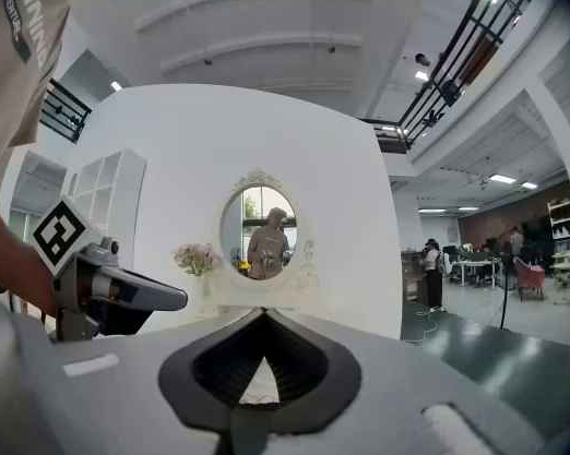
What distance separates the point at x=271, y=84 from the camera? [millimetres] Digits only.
3573
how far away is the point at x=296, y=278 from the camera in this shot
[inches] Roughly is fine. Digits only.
34
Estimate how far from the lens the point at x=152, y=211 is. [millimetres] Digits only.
1012
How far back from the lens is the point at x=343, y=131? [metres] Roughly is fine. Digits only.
1.10
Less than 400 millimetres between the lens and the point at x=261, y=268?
no
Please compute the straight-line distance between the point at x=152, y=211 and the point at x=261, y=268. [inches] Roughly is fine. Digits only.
37
